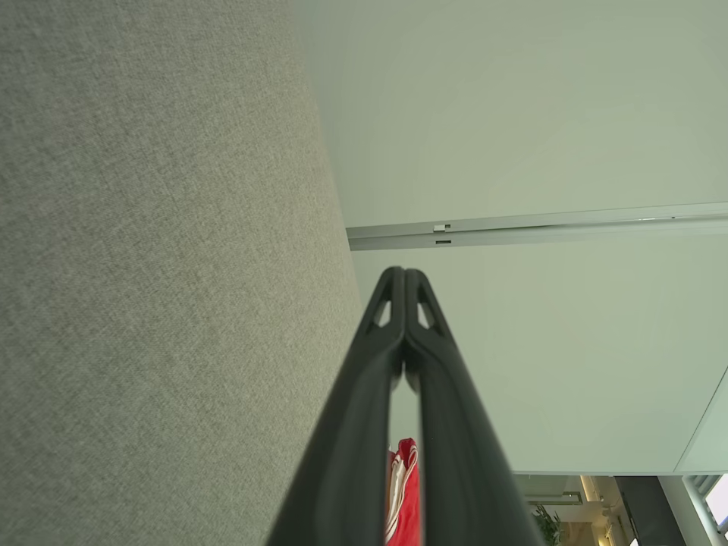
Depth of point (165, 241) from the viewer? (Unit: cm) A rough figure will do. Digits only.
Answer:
17
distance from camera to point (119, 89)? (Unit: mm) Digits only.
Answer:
146
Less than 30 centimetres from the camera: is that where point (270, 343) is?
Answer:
yep
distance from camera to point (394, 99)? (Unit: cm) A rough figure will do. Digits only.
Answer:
59
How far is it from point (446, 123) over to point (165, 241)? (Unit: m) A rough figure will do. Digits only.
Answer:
0.54
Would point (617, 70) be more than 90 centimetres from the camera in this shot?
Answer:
nope
